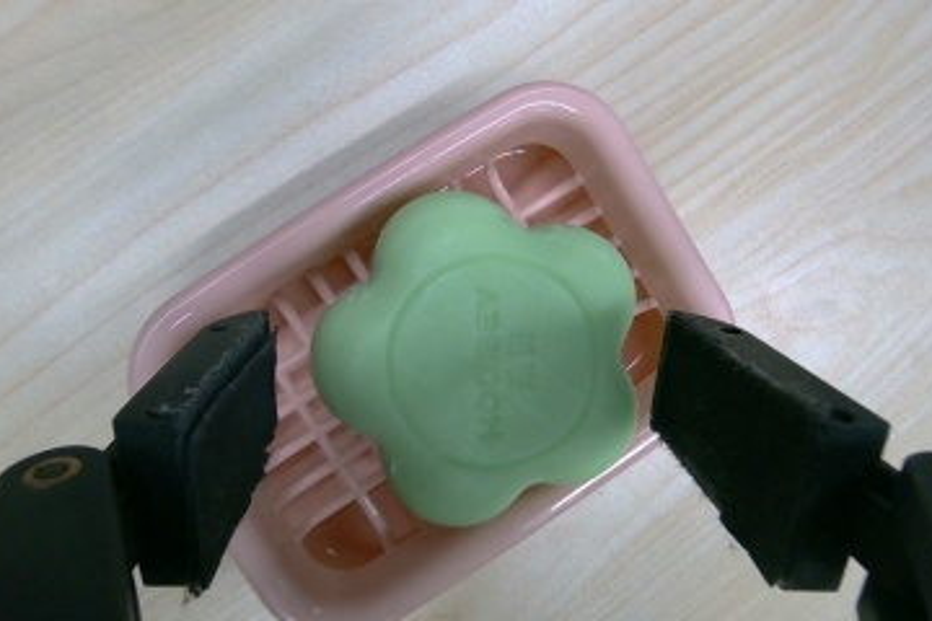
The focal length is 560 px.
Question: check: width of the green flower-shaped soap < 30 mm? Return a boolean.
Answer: False

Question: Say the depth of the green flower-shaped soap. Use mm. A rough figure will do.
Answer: 102 mm.

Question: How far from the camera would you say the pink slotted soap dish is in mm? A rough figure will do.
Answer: 121 mm.

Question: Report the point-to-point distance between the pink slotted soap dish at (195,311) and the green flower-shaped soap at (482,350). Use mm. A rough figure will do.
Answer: 63 mm.

